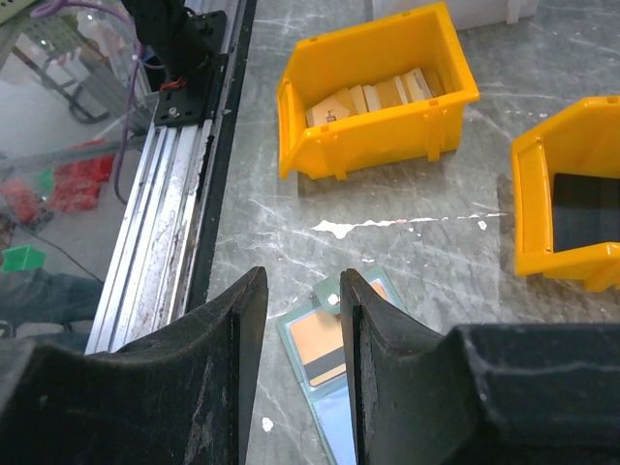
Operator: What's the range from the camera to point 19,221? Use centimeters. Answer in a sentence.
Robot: From where the picture was taken, point 19,221 is about 142.7cm away.
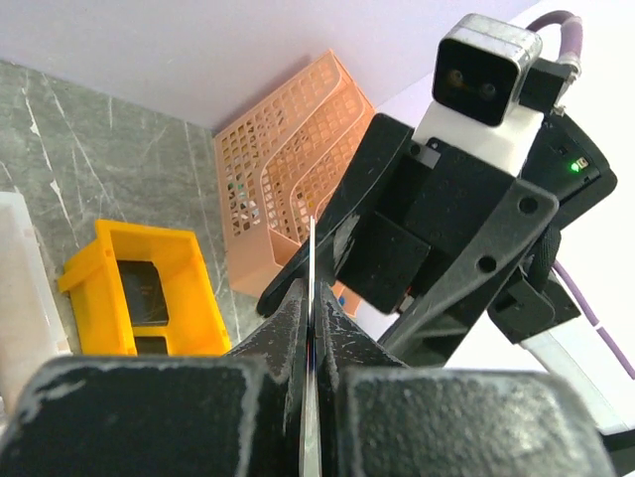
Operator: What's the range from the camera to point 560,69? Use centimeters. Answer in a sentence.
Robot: From where the picture was taken, point 560,69 is about 17.8cm away.
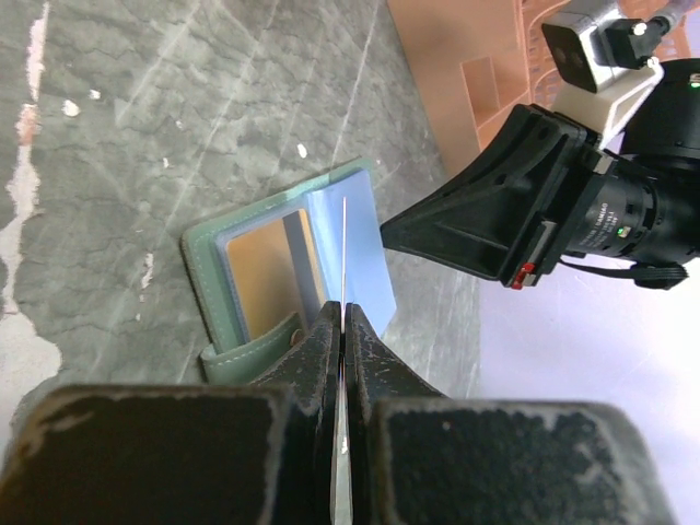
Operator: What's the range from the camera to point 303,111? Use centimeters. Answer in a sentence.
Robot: From where the picture was taken, point 303,111 is about 21.2cm away.
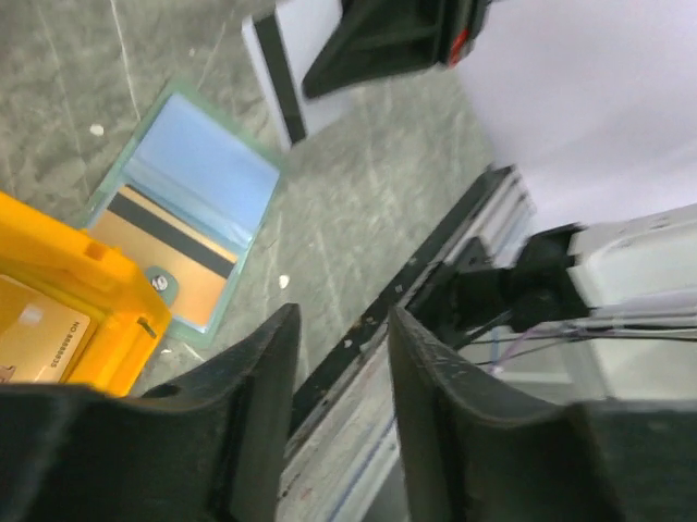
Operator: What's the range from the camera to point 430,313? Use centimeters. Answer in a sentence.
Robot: From where the picture was taken, point 430,313 is about 44.8cm away.
